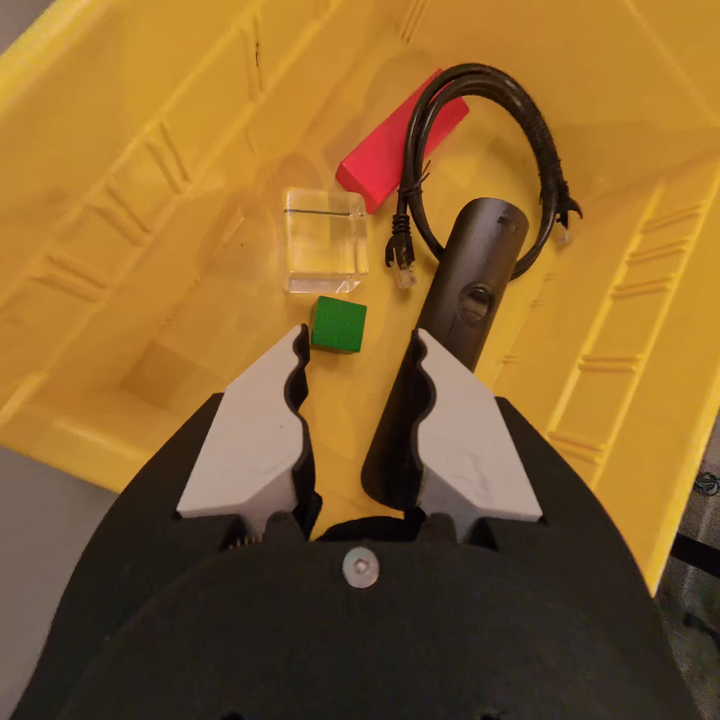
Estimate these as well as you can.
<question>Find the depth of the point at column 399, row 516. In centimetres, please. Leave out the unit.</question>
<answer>17.8</answer>
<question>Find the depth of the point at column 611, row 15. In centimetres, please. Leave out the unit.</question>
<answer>14.2</answer>
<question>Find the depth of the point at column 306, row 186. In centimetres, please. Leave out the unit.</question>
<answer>17.0</answer>
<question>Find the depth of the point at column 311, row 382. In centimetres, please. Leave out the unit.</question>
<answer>17.1</answer>
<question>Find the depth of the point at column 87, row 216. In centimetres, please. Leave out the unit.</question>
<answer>8.0</answer>
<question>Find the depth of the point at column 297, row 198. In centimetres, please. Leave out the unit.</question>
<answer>13.9</answer>
